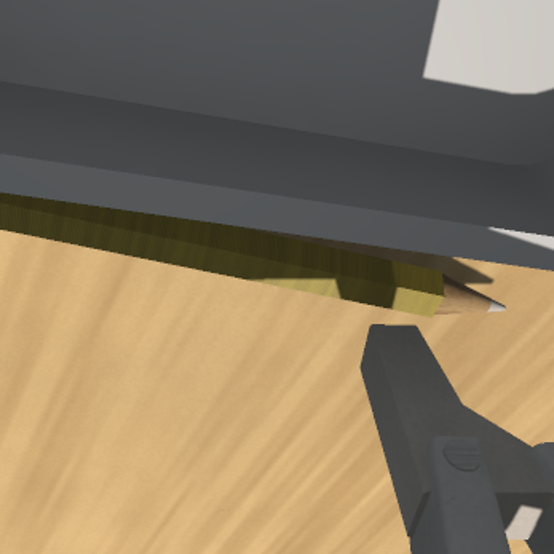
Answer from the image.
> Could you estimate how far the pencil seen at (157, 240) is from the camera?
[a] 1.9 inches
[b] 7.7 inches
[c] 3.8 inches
c
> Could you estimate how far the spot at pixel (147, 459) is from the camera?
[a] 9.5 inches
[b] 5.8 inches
b
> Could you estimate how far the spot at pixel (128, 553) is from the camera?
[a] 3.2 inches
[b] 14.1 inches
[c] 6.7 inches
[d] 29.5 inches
c
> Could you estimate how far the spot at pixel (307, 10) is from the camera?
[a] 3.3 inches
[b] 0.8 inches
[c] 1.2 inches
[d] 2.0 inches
a
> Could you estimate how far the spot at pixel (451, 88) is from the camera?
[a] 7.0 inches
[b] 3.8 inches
b
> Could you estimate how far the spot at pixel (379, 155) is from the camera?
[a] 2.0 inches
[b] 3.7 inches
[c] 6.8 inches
b
